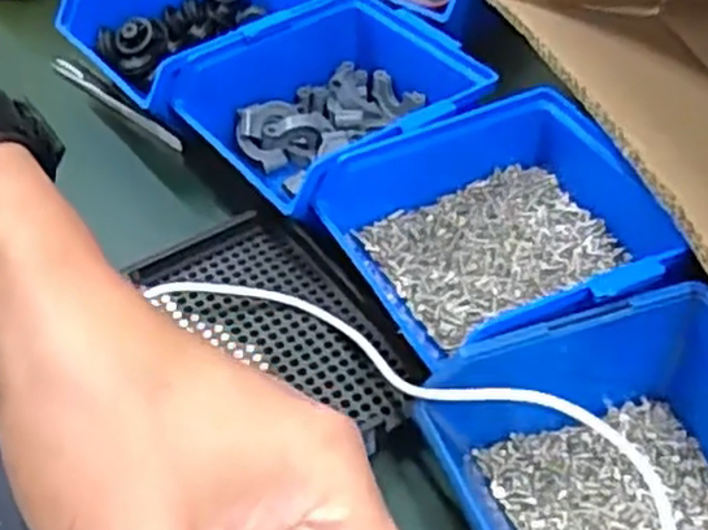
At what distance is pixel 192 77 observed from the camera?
0.475 meters

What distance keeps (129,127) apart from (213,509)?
1.206 ft

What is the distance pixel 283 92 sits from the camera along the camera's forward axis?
510 mm

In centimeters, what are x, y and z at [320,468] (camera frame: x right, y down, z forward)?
(-0.9, 5.1, 22.6)

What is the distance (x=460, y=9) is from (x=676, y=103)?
0.146 meters

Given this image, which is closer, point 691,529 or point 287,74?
point 691,529

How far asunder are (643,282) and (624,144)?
76mm

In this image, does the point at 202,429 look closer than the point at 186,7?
Yes

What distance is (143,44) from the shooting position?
54.6cm

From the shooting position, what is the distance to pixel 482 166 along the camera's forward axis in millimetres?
452

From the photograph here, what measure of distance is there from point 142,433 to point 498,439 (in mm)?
198

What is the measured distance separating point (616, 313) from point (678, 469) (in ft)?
0.222

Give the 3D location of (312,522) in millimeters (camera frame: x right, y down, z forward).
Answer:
(-11, 65, 226)

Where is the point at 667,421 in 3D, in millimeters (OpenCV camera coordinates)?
(127, 64, 387)

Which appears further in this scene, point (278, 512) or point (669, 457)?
point (669, 457)

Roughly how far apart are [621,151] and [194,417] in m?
0.262

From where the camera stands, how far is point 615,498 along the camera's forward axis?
13.94 inches

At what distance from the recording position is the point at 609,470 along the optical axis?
0.365 m

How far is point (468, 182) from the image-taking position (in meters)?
0.453

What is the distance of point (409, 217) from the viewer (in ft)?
1.458

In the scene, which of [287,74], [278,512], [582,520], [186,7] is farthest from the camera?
[186,7]

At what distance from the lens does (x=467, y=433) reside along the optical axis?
1.196 ft

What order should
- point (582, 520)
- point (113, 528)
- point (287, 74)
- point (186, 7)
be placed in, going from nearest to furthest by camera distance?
point (113, 528) → point (582, 520) → point (287, 74) → point (186, 7)
